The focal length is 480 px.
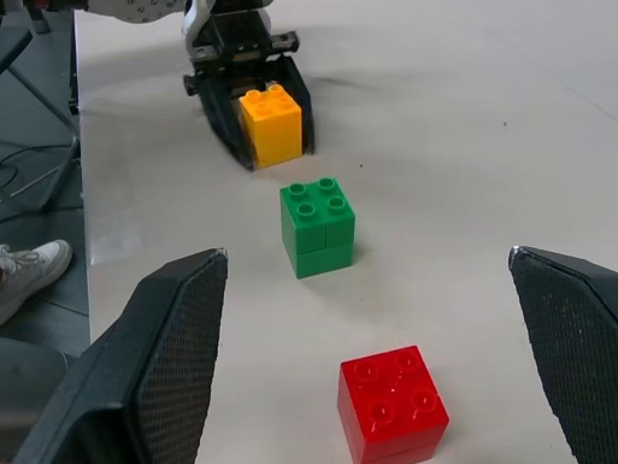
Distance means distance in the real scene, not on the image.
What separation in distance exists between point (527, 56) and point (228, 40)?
0.956 ft

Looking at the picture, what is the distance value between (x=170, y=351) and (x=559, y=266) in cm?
6.6

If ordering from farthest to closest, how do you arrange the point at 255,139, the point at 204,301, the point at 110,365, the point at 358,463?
the point at 255,139 → the point at 358,463 → the point at 204,301 → the point at 110,365

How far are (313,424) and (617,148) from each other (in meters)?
0.290

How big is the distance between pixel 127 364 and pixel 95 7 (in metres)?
0.319

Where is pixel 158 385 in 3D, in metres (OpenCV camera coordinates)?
(-0.020, 0.020, 0.064)

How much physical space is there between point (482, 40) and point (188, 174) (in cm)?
32.5

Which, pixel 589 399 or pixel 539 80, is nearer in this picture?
pixel 589 399

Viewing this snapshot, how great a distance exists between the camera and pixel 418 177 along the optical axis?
0.981ft

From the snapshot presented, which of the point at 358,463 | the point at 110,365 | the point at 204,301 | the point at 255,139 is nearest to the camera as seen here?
the point at 110,365

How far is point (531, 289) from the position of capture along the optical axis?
0.092 meters

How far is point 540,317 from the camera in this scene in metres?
0.089

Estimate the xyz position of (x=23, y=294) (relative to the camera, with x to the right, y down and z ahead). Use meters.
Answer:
(-0.619, 0.135, 1.054)

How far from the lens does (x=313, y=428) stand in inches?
7.52

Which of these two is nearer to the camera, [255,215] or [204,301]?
[204,301]

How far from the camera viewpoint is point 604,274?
3.03 inches

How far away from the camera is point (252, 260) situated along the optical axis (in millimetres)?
252

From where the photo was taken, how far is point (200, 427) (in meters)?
0.082

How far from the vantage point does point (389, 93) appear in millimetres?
373

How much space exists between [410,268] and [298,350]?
0.075 meters

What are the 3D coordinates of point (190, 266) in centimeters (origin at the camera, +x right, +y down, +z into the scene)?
(-2.1, 0.6, 8.5)

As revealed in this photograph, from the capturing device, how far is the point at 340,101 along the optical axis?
0.363 m

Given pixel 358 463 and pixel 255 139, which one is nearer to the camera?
pixel 358 463
